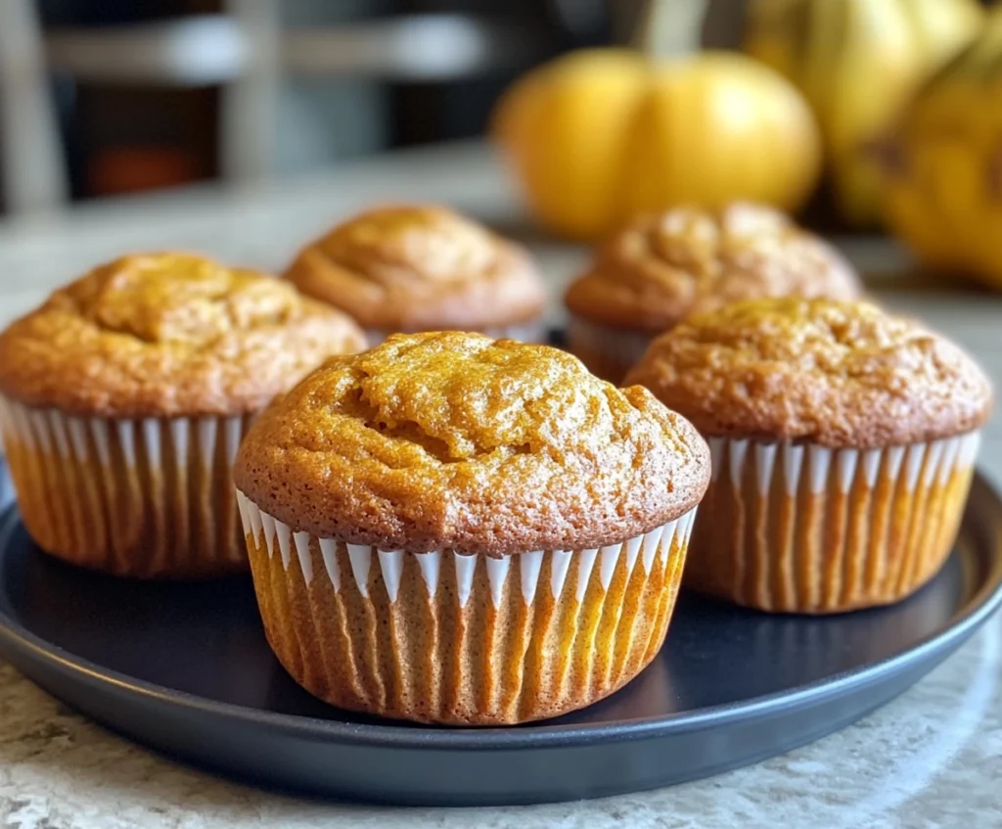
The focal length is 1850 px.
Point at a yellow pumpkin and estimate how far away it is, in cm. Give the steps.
Location: (656, 136)
Edge pixels: (496, 136), (818, 133)
Size in pixels = sqrt((818 - 496)^2 + (136 - 133)^2) = 322 px
True size: about 11.5 cm
Depth = focal length * true size / size in pixels = 1850 * 11.5 / 322 = 66.1 cm
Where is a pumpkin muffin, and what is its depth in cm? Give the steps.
Location: (466, 529)
Edge pixels: (246, 529), (691, 529)
Size in pixels = 691 - 246 = 445 px
True size: about 7.2 cm
Depth = focal length * true size / size in pixels = 1850 * 7.2 / 445 = 29.9 cm
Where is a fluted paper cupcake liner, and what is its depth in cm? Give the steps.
Location: (462, 621)
Edge pixels: (261, 613), (666, 624)
Size in pixels = sqrt((666 - 261)^2 + (624 - 613)^2) = 405 px
True size: about 6.5 cm
Depth = focal length * true size / size in pixels = 1850 * 6.5 / 405 = 29.7 cm
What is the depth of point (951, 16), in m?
0.697
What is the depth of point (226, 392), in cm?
34.5
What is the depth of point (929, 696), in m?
0.319
